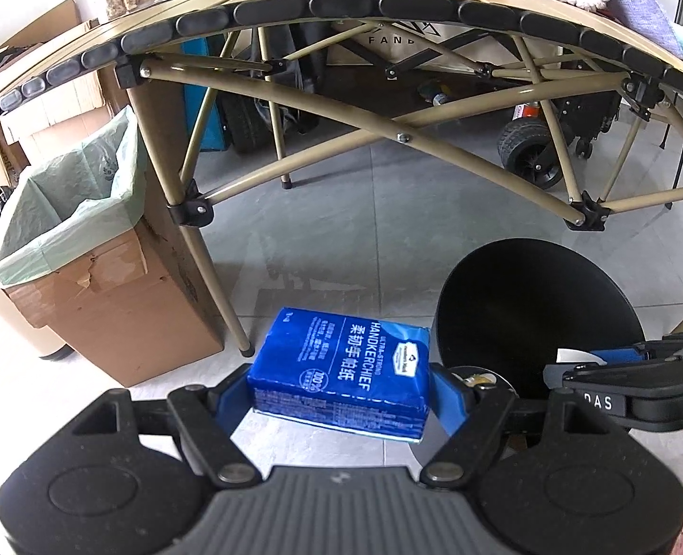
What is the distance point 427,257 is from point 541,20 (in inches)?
22.48

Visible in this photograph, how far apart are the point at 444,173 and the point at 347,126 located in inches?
13.24

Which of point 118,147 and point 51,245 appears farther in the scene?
point 118,147

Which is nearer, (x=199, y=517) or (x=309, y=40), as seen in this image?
(x=199, y=517)

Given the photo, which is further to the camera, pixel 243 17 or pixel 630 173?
pixel 630 173

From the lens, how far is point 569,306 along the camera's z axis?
34.0 cm

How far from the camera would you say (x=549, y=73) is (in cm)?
32.6

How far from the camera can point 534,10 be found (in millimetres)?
107

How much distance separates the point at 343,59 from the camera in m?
0.66

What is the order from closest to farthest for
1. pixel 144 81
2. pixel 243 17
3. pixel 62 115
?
1. pixel 243 17
2. pixel 144 81
3. pixel 62 115

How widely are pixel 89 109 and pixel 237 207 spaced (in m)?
0.43

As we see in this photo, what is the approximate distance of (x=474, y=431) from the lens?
7.3 centimetres

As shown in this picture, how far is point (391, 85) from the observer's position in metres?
1.15

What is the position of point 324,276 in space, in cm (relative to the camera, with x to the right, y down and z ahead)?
(-3.0, -0.2, 64.9)

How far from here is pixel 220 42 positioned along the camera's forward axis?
0.65 metres

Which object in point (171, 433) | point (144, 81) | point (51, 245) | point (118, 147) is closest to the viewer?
point (171, 433)

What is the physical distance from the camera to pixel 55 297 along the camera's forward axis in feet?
0.99

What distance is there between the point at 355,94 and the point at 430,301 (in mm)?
859

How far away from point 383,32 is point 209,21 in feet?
2.11

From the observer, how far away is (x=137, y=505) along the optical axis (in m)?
0.04

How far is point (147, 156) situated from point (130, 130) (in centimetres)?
5.6

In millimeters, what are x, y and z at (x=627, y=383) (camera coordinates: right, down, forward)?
(132, 48, 118)

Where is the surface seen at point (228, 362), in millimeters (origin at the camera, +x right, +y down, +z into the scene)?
(-185, 139, 551)
